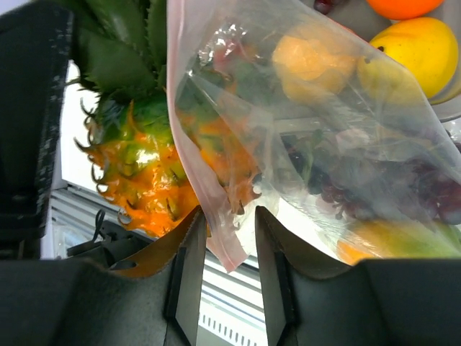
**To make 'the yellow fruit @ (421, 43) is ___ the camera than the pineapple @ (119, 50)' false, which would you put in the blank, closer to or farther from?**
Closer to

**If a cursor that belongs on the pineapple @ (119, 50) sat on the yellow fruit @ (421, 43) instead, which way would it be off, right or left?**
Right

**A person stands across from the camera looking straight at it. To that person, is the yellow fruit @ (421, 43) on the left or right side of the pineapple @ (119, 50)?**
Left

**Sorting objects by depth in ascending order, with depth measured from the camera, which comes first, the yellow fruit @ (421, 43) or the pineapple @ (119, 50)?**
The pineapple

